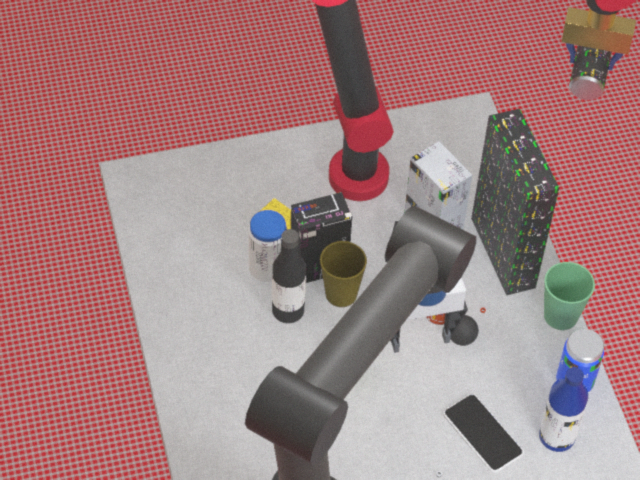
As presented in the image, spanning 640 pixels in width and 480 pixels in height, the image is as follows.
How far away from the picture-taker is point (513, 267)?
119.88 inches

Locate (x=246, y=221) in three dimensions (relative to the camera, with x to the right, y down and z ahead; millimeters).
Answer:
(-140, -35, 3203)

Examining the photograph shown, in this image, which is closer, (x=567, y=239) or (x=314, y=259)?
(x=314, y=259)

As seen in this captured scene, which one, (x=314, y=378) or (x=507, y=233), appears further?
(x=507, y=233)

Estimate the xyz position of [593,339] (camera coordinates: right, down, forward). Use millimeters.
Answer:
(476, 173, 2922)

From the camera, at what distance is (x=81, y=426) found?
4.00 meters

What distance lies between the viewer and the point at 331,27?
9.369 ft

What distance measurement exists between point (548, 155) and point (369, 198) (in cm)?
140.1

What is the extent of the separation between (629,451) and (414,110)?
84.7cm

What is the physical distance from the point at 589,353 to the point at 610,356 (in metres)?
1.28

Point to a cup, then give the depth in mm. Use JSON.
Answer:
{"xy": [566, 294], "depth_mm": 3092}

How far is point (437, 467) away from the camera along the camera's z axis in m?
2.90

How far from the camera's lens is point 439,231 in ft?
8.66

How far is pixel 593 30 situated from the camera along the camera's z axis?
307.5 centimetres

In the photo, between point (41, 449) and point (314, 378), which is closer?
point (314, 378)

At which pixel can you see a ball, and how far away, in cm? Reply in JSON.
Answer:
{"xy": [465, 332], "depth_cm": 301.0}

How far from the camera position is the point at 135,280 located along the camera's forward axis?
10.222ft

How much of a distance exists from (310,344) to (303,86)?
1713 millimetres

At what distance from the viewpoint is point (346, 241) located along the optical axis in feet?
9.99
